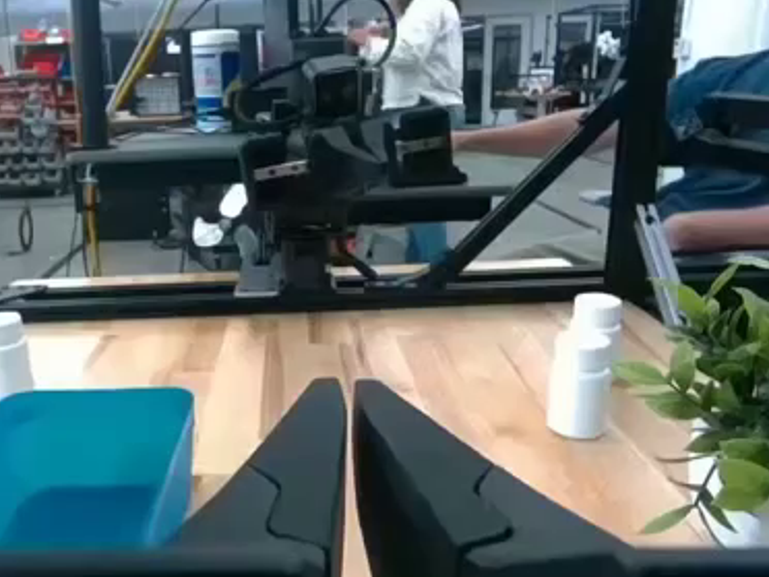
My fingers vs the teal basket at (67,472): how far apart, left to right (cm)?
16.4 centimetres left to line up with the teal basket at (67,472).

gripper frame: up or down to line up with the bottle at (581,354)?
For pointing at the bottle at (581,354), the required vertical shift in gripper coordinates is down.

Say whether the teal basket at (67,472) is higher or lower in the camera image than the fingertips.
In the camera image, the teal basket at (67,472) appears lower than the fingertips.

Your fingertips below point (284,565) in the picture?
No.

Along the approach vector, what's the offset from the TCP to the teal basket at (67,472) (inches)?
11.6 inches from the fingertips.

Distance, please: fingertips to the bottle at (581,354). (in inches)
Approximately 16.9 inches.

